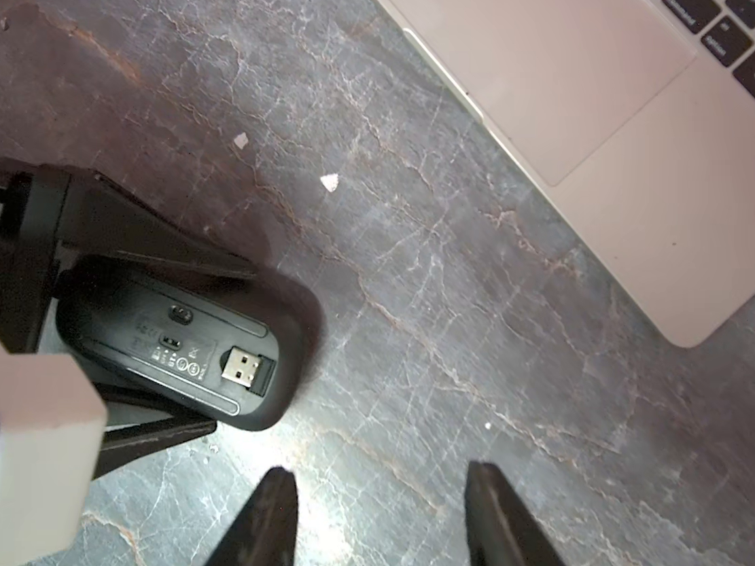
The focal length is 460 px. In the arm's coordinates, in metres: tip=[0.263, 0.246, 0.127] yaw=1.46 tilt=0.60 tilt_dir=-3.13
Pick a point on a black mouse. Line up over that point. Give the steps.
Black mouse: pixel (155, 327)
Going straight down, the gripper lands at: (401, 386)
Gap right in the picture ≈ -0.101 m
Gap up in the picture ≈ 0.025 m
Picture right, in the arm's axes = (cos(yaw), sin(yaw)) = (cos(1.46), sin(1.46)) = (0.111, 0.994)
Picture up, in the arm's axes = (-sin(yaw), cos(yaw)) = (-0.994, 0.111)
Move = gap right × picture right + gap up × picture up = -0.101 × (0.111, 0.994) + 0.025 × (-0.994, 0.111) = (-0.036, -0.098) m
Target = tip + move = (0.263, 0.246) + (-0.036, -0.098) = (0.227, 0.148) m
Length of the move = √((-0.036)² + (-0.098)²) = 0.104 m
Lined up before the move (within 0.02 m)? 0.104 ≥ 0.02, so no
